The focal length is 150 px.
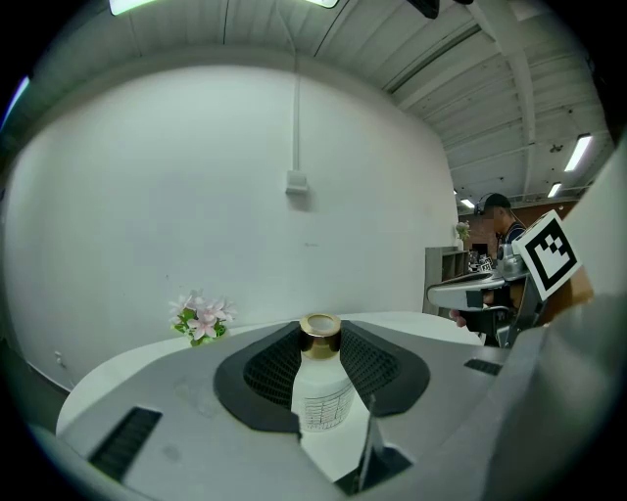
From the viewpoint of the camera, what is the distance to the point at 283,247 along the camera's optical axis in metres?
0.554

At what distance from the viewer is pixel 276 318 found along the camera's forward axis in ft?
1.740

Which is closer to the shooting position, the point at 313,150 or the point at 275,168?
the point at 275,168

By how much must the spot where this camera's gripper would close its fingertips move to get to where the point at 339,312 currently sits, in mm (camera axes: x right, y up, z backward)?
(98, -233, -536)

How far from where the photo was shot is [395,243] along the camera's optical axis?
0.817 meters

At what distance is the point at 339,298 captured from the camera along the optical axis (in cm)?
64.8

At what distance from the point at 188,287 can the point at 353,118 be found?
1.188 meters

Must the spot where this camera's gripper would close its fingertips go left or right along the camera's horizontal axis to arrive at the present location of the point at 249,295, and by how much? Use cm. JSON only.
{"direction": "left", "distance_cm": 25.0}

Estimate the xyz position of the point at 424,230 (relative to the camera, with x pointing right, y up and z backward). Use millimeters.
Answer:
(833, 155, -986)

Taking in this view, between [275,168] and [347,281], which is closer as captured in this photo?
[275,168]

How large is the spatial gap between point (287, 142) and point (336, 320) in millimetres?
709

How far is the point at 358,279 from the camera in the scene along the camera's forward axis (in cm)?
69.5

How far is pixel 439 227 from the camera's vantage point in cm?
112.4

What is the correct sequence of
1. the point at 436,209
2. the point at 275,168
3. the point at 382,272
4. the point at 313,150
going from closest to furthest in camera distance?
the point at 275,168, the point at 313,150, the point at 382,272, the point at 436,209

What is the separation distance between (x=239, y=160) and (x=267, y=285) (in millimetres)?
490

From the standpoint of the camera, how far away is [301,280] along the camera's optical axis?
57.9 cm

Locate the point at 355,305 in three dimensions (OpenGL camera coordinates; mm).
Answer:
(189, -271, -684)

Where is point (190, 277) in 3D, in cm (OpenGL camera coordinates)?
(-42.7, -9.2, -40.9)

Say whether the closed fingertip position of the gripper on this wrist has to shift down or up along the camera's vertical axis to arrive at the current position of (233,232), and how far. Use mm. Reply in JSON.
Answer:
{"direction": "up", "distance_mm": 117}

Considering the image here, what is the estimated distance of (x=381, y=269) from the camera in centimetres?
76.4

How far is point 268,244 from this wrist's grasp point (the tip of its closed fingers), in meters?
0.465

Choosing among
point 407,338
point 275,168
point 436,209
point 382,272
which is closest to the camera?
point 407,338

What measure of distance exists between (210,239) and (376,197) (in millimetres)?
811

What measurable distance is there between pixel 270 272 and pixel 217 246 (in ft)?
0.699

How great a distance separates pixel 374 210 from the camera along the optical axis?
75.2 centimetres

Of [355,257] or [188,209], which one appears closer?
[188,209]

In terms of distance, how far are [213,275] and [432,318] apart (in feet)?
2.797
